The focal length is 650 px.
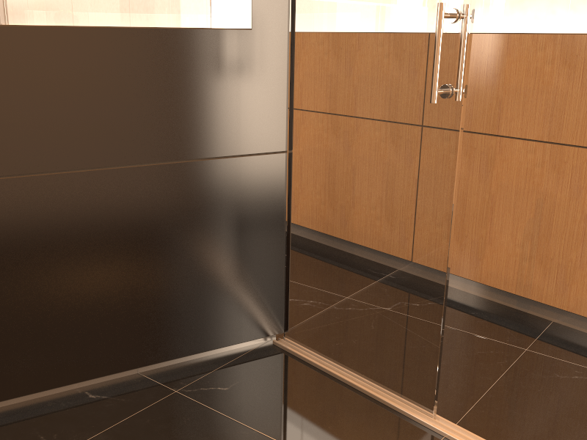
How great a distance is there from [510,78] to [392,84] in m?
1.24

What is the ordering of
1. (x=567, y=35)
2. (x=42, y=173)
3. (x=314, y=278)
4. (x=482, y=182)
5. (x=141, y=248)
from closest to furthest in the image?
(x=42, y=173)
(x=141, y=248)
(x=314, y=278)
(x=567, y=35)
(x=482, y=182)

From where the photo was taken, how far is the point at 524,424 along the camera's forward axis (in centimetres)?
253

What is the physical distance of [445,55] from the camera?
221cm

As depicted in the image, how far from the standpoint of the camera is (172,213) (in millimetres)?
2667

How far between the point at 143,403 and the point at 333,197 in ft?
3.74

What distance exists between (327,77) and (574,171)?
138cm

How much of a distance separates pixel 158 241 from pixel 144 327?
1.24 ft

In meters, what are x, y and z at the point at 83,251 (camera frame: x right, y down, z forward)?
(-0.82, 0.12, 2.50)

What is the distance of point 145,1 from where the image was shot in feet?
7.90

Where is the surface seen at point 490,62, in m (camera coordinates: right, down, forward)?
(1.02, -0.81, 3.42)

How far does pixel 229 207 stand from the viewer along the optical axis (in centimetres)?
280

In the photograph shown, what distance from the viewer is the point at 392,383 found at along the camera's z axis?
2.64 metres

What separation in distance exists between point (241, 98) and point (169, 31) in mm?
404

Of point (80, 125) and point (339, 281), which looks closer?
point (80, 125)

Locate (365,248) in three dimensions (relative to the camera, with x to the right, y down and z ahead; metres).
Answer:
(0.29, 0.11, 2.63)

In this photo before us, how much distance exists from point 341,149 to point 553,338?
154 cm

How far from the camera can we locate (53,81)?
7.54 ft

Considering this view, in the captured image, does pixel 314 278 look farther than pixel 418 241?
Yes

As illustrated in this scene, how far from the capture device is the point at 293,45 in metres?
2.74

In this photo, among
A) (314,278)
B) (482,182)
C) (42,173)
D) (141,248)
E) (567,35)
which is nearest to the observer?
(42,173)

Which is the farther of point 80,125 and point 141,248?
point 141,248

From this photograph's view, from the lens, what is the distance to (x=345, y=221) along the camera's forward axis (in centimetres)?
269
